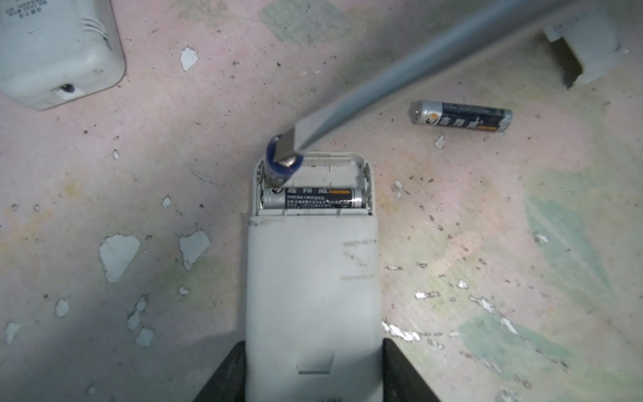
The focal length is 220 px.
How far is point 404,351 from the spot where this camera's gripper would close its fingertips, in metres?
0.042

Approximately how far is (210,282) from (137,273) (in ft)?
0.114

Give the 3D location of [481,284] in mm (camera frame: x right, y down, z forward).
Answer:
(77, 28, 103)

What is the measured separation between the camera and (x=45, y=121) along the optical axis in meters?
0.116

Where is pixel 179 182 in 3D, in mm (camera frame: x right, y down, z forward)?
(-66, -17, 111)

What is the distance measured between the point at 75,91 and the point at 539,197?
23.5 cm

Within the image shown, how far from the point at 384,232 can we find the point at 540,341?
0.263 feet

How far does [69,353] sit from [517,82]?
248mm

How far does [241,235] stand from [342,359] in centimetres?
6.5

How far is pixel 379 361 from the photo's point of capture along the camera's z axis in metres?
0.086

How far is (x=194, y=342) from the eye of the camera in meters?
0.100

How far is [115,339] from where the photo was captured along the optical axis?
0.330ft

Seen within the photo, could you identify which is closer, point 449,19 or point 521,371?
point 521,371

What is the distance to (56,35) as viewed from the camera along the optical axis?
4.12 inches

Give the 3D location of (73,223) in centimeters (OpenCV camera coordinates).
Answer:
(-11.6, 0.1, 10.9)

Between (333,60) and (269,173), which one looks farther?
(333,60)

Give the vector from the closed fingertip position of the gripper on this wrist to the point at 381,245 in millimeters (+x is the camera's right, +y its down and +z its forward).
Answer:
(33, -39, 11)

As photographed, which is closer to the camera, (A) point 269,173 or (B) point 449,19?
(A) point 269,173

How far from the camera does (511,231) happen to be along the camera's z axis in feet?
0.348

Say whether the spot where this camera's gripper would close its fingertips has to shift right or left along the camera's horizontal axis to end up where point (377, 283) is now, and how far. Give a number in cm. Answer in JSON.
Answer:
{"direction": "right", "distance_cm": 2.6}

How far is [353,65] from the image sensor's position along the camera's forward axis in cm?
11.9

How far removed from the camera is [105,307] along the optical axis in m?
0.103

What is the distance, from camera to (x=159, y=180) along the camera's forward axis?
0.365 ft

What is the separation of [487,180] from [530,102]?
0.154 feet
